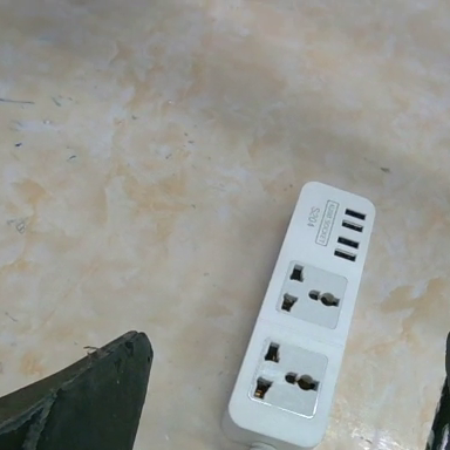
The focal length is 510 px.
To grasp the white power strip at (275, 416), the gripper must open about 4.8 centimeters.
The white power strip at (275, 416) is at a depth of 24.1 centimeters.
